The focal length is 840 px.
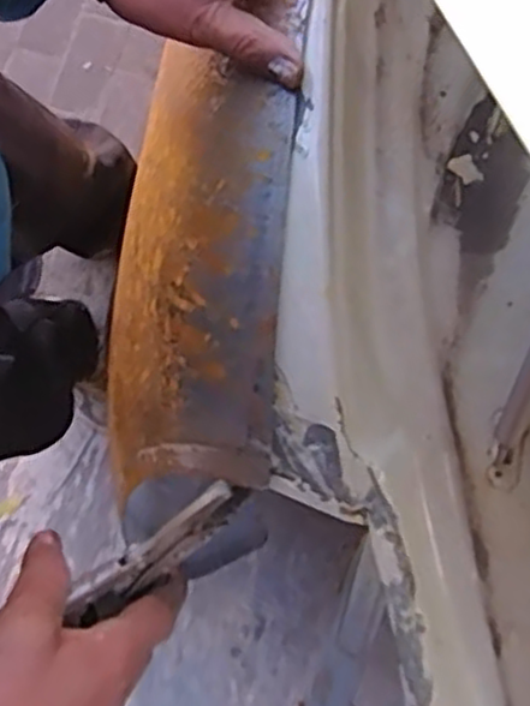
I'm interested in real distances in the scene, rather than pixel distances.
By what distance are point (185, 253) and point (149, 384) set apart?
87mm

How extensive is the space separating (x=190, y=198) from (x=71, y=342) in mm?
665

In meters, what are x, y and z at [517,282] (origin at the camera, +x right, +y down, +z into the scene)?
(0.151, -0.043, 0.499)

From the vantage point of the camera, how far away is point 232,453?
0.467 meters

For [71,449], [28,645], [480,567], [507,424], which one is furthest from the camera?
[71,449]

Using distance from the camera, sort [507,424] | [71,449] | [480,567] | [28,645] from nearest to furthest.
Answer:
[28,645] < [507,424] < [480,567] < [71,449]

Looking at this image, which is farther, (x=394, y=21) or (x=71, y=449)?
(x=71, y=449)

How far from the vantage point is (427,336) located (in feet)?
1.648

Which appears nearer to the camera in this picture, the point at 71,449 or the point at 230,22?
the point at 230,22

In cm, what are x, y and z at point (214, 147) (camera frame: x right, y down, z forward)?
(-2.9, -12.0, 47.6)

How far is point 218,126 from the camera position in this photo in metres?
0.476

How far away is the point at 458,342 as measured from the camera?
1.652 feet

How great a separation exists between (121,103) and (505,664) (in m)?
1.201

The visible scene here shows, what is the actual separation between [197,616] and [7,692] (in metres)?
0.896

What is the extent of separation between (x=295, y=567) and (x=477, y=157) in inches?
35.66

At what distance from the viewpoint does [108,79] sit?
4.788 ft

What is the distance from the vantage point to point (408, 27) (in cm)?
49.9

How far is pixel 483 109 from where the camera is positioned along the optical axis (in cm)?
50.1

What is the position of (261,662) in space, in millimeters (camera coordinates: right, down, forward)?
(-3, 425, 1282)

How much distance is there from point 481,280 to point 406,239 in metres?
0.052

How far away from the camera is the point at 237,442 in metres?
0.464

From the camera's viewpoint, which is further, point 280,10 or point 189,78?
point 189,78

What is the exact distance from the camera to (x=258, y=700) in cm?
126.5
